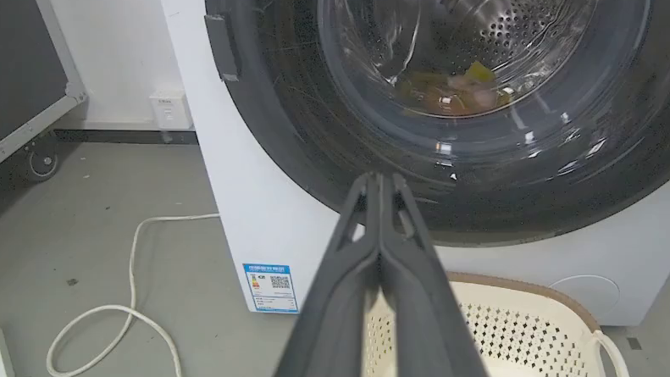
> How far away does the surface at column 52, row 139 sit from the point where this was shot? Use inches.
45.5 in.
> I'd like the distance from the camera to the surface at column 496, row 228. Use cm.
The surface at column 496, row 228 sits about 46.1 cm away.
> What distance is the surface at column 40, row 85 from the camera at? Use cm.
About 104.2 cm.
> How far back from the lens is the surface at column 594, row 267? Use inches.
Close to 20.8 in.
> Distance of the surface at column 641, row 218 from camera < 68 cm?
yes
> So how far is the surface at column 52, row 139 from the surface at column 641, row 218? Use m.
My estimate is 1.319 m.
